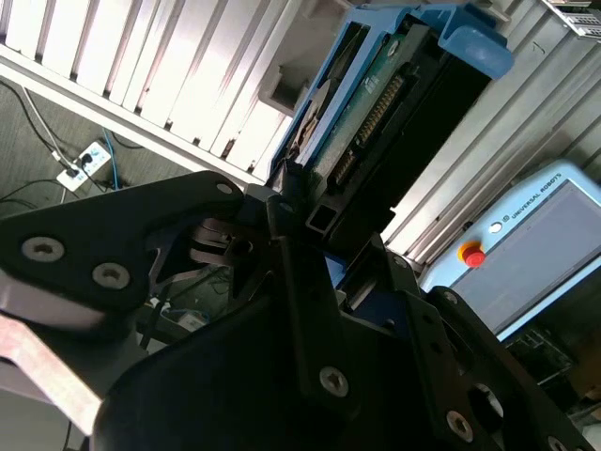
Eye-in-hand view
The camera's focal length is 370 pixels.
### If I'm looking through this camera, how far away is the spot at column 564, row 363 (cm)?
186.9 cm

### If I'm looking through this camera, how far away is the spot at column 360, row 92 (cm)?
13.6 cm

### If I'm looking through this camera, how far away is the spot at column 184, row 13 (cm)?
41.4 cm

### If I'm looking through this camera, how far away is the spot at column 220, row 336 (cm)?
7.1 cm

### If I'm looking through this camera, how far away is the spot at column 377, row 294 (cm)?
11.6 cm

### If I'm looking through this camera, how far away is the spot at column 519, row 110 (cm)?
47.8 cm

